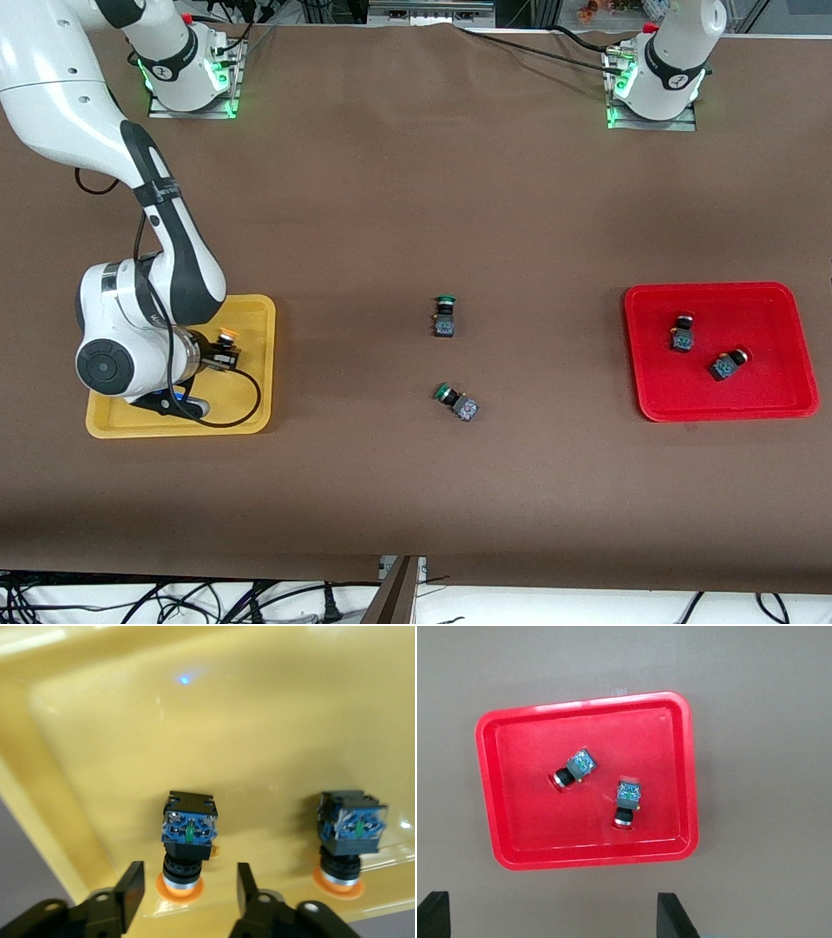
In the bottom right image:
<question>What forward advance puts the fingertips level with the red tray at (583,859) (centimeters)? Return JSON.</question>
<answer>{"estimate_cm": 39.9}</answer>
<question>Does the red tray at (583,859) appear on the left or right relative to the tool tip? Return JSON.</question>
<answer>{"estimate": "right"}</answer>
